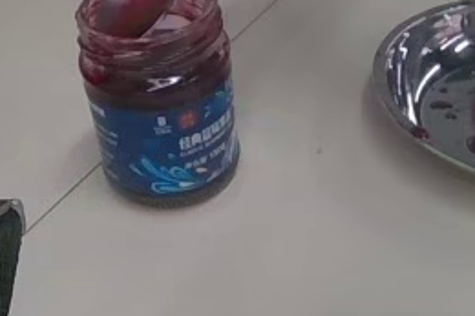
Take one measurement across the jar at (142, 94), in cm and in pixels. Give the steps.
True size ≈ 5.3 cm
Edges: (90, 101), (231, 83)
Apparent size = √((231 − 90)² + (101 − 83)²) = 142 px
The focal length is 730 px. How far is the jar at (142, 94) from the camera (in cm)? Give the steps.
Distance = focal length × true size ÷ apparent size = 730 × 5.3 ÷ 142 = 27.2 cm
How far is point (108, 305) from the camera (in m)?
0.260
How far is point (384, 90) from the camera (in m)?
0.305
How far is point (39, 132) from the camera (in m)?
0.341
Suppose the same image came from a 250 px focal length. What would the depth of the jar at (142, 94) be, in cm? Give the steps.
Distance = focal length × true size ÷ apparent size = 250 × 5.3 ÷ 142 = 9.3 cm
